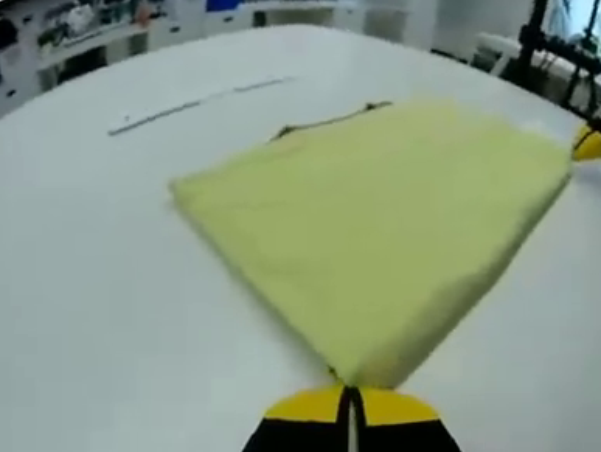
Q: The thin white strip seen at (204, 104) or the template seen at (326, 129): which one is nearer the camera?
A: template
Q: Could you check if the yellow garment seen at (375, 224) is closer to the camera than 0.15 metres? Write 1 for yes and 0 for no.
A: 0
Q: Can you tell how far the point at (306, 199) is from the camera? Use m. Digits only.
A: 0.229
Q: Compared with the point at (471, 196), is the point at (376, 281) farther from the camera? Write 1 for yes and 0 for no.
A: 0
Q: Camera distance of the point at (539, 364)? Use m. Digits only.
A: 0.127
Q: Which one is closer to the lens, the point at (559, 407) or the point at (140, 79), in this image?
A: point at (559, 407)
